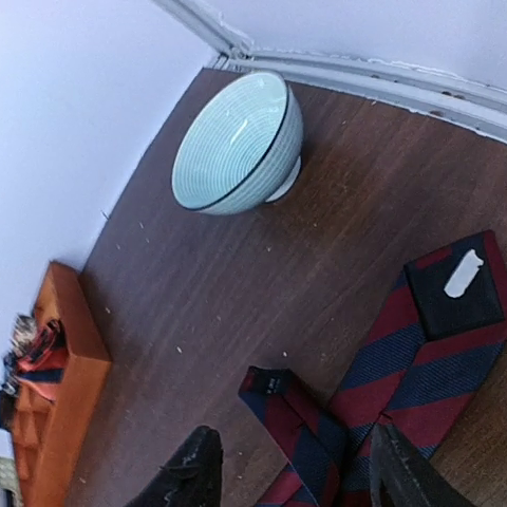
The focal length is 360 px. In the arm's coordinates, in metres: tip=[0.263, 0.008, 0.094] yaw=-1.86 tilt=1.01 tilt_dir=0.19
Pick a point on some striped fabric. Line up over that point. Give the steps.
Striped fabric: at (409, 379)
Where the gripper would land: (403, 422)
Offset right in the picture ≈ 0.007 m
Offset up in the picture ≈ 0.022 m
Picture right, in the arm's axes = (cos(yaw), sin(yaw)) = (cos(-1.86), sin(-1.86)) = (-0.285, -0.958)
Picture up, in the arm's axes = (-sin(yaw), cos(yaw)) = (0.958, -0.285)
Move = offset right × picture right + offset up × picture up = 0.007 × (-0.285, -0.958) + 0.022 × (0.958, -0.285) = (0.019, -0.013) m
Target = tip + move = (0.263, 0.008) + (0.019, -0.013) = (0.282, -0.005) m
Distance to move = √(0.019² + (-0.013)²) = 0.023 m
Lined up to begin with (within 0.02 m)? 0.023 ≥ 0.02, so no
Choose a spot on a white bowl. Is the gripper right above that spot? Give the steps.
White bowl: at (238, 163)
Where the gripper would land: (403, 422)
Offset right in the picture ≈ -0.102 m
Offset up in the picture ≈ 0.197 m
Picture right, in the arm's axes = (cos(yaw), sin(yaw)) = (cos(-1.86), sin(-1.86)) = (-0.285, -0.958)
Picture up, in the arm's axes = (-sin(yaw), cos(yaw)) = (0.958, -0.285)
Move = offset right × picture right + offset up × picture up = -0.102 × (-0.285, -0.958) + 0.197 × (0.958, -0.285) = (0.218, 0.042) m
Target = tip + move = (0.263, 0.008) + (0.218, 0.042) = (0.481, 0.050) m
Distance to move = √(0.218² + 0.042²) = 0.222 m
Lined up (within 0.02 m)? 0.222 ≥ 0.02, so no
